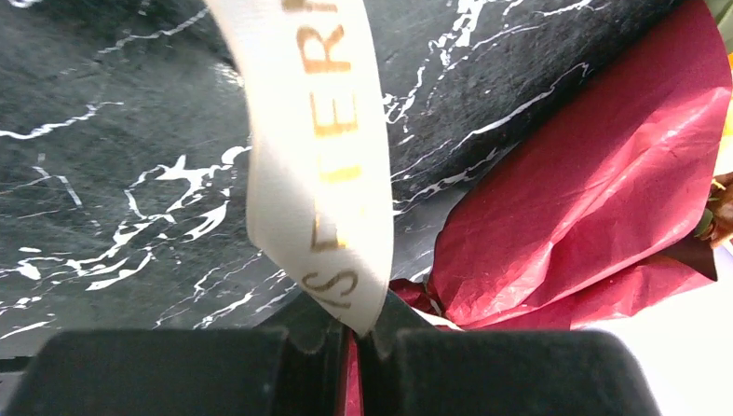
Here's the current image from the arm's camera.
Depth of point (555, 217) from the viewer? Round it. about 8 inches
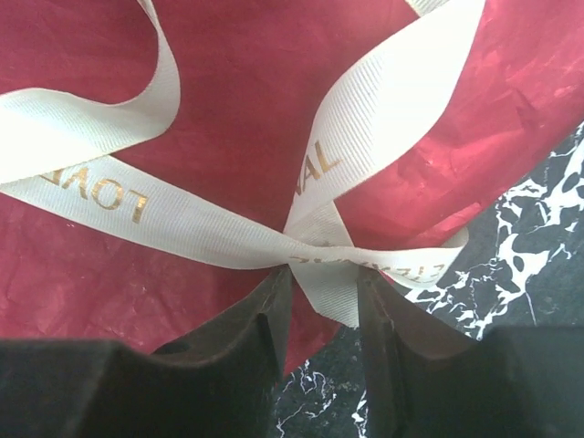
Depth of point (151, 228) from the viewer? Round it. about 5 inches
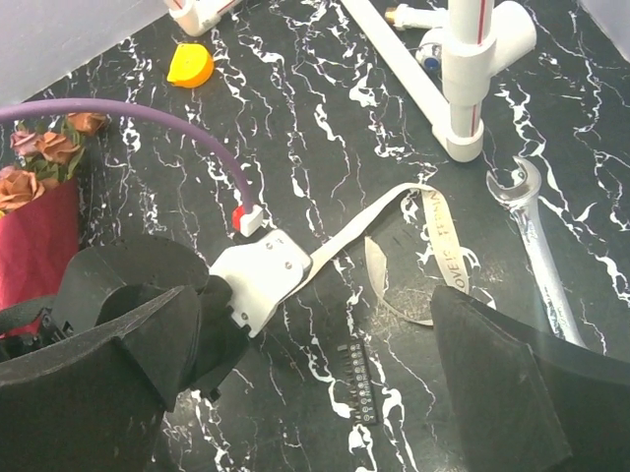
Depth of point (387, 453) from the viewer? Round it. about 15 inches
